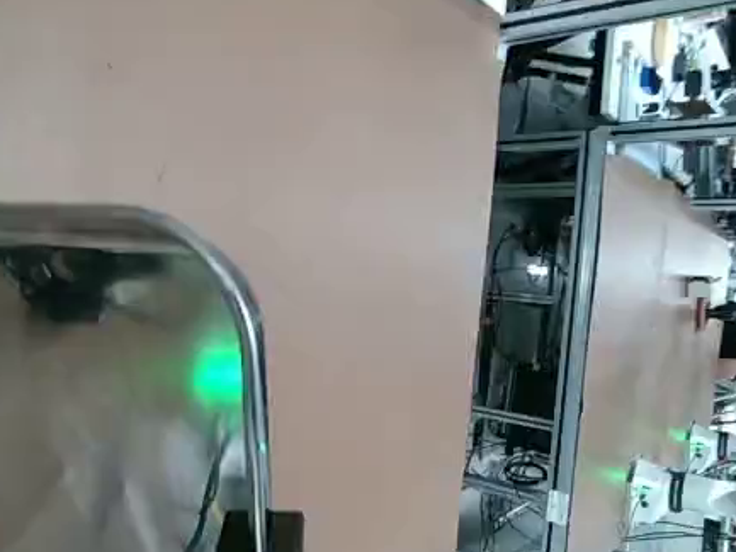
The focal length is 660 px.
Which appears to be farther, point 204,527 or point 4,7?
point 4,7

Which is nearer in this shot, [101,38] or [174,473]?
[174,473]

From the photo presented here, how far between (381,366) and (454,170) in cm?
32.9

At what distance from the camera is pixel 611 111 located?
5.746 ft

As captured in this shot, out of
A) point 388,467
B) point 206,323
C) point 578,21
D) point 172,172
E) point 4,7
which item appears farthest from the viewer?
point 578,21

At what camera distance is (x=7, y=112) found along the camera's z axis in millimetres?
460

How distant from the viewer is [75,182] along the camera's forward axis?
0.508 metres

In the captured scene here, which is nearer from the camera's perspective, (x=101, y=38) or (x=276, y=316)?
(x=101, y=38)

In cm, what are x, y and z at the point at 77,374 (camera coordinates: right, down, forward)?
(-8.6, 2.9, 18.7)

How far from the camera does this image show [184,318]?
0.538 feet

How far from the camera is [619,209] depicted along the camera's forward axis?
1.815 metres

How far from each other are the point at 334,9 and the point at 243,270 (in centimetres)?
32.4

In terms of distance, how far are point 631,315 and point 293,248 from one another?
153.5cm

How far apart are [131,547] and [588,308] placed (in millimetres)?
1640

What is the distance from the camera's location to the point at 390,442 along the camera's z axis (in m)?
0.922

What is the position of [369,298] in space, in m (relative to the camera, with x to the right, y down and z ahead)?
(0.001, 0.029, 0.856)

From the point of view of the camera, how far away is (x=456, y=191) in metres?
1.032

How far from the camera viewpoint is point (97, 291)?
0.175m

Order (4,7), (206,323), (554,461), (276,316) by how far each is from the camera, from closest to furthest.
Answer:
(206,323) → (4,7) → (276,316) → (554,461)

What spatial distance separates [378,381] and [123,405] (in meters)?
0.717

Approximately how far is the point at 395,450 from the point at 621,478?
1.393 metres

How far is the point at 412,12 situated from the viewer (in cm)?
89.5

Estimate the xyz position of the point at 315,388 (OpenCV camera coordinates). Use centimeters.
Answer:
(-6.4, 13.4, 77.6)
